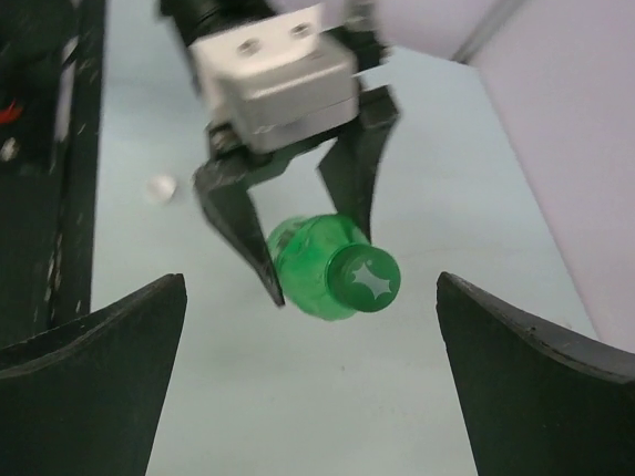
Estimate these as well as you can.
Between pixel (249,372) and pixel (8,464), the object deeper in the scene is pixel (249,372).
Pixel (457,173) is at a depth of 0.714 m.
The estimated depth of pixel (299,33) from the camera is 0.148 m.
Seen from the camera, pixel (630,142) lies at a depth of 0.640 m.
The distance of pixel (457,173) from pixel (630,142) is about 0.249 m.
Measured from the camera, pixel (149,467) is 0.357 m away.
